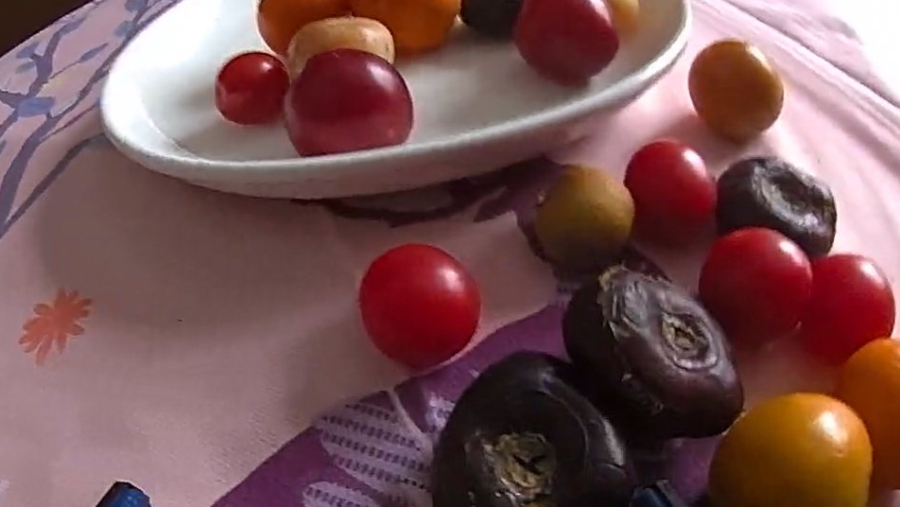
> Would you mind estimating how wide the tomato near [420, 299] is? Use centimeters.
2.9
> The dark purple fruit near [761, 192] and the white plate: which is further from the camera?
white plate
